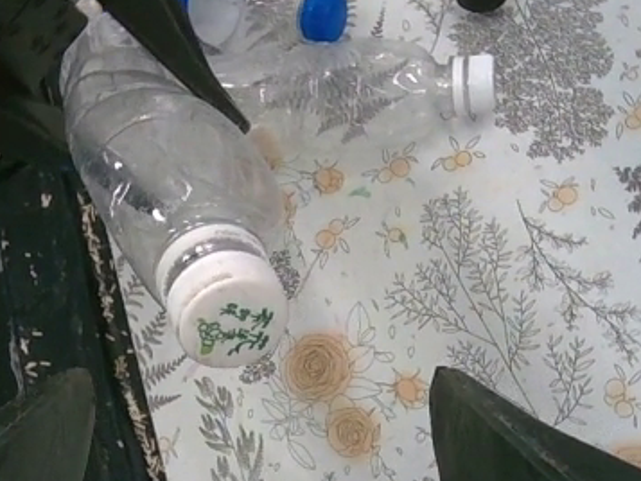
Query: After trading the spots of the blue cap at pixel (325, 6) and the white cap at pixel (225, 302), which way would the white cap at pixel (225, 302) have moved in the picture, left or right?
Result: right
Query: Seen from the camera, is the motion right or left when the hand shifts sideways from where the blue cap at pixel (325, 6) is to where the white cap at pixel (225, 302) is?
Result: left
Query: If you pan a magnifier upward starting at the photo's bottom edge, which of the white cap at pixel (225, 302) or the blue cap at pixel (325, 6) does it pass over first?
Result: the white cap
